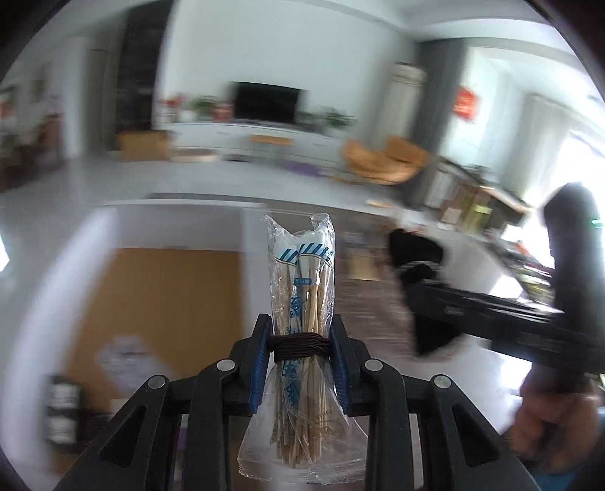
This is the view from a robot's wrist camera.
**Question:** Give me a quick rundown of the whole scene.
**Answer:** A black two-jaw gripper is in the foreground with a clear packet between its jaws, and a white-sided bin with a brown bottom sits behind it on the left. Further back is a blurry room with a screen on a long white cabinet, some plants, an orange-tan chair and grey curtains. A hand and another black device are at the right edge.

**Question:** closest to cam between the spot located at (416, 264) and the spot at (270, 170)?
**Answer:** the spot located at (416, 264)

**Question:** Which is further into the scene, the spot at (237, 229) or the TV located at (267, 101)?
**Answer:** the TV located at (267, 101)

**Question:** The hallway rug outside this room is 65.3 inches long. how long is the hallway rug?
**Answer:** 65.3 inches

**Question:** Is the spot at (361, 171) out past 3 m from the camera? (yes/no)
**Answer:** no

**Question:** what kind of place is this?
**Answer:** A bright living room in a home

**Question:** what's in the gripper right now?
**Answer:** It's holding a clear plastic bag of thin wooden sticks, with a dark band around the middle.

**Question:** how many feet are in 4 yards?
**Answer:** 12 feet

